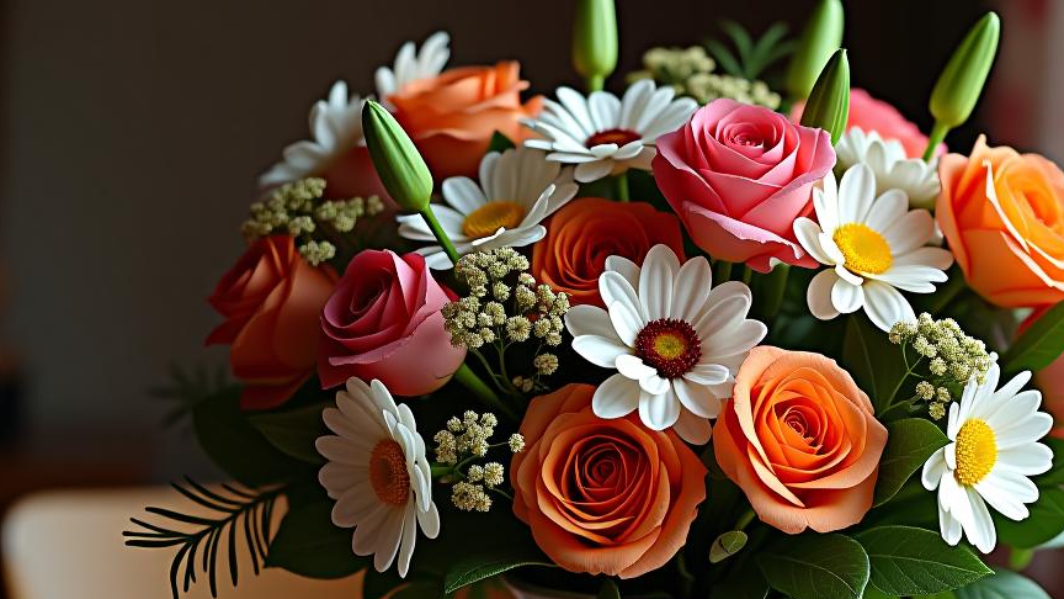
In reality, the white daisy at (x=666, y=340) is 0.07 metres wide.
Judging from the image, the baby's breath sprig at (x=310, y=217) is about 0.05 metres long.
The estimated distance from the white daisy at (x=666, y=340) to the baby's breath sprig at (x=310, y=217) is 0.17 metres.
The baby's breath sprig at (x=310, y=217) sits 1.00 metres from the camera.
